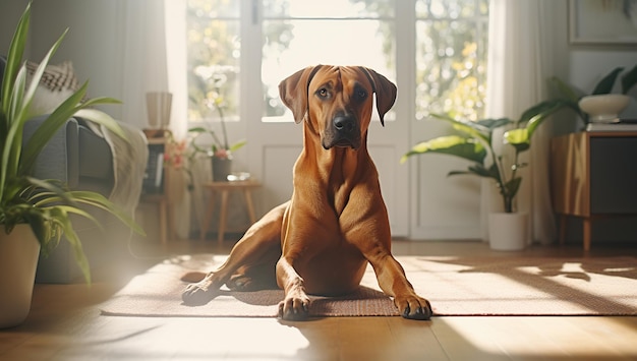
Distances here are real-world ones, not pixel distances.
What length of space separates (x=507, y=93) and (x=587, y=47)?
2.11 ft

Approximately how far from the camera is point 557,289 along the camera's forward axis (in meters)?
2.06

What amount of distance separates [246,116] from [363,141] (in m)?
2.48

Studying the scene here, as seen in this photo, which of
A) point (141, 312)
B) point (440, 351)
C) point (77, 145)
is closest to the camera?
point (440, 351)

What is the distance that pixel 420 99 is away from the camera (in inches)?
167

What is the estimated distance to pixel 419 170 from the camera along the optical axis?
13.8 ft

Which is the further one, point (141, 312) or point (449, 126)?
point (449, 126)

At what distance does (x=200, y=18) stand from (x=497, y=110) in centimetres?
205

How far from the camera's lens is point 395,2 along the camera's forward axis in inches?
166

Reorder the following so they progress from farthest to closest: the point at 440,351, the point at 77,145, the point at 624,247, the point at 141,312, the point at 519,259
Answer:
the point at 624,247 → the point at 519,259 → the point at 77,145 → the point at 141,312 → the point at 440,351

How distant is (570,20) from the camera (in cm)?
413

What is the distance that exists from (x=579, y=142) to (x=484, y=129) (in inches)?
20.9

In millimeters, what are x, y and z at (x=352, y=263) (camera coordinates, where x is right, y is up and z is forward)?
(100, -244, 1853)

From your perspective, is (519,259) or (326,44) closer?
(519,259)

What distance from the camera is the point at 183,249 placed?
136 inches

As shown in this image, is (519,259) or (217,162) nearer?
(519,259)

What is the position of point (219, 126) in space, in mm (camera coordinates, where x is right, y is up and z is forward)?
(-671, 364, 4273)

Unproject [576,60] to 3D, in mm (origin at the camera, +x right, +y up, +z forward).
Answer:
(1697, 790, 4160)

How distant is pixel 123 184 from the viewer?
2859 millimetres

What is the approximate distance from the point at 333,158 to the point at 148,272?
1099mm

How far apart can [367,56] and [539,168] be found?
1.34 metres

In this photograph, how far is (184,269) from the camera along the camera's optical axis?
8.50 feet

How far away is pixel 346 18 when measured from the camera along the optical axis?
4.25 metres
